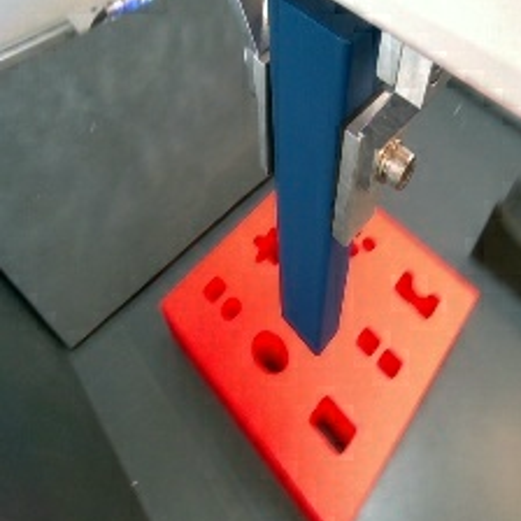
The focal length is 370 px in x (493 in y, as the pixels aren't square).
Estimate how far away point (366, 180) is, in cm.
12.6
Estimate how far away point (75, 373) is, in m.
0.374
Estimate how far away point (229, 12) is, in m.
0.460
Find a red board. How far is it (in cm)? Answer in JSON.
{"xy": [326, 424], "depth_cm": 34.8}
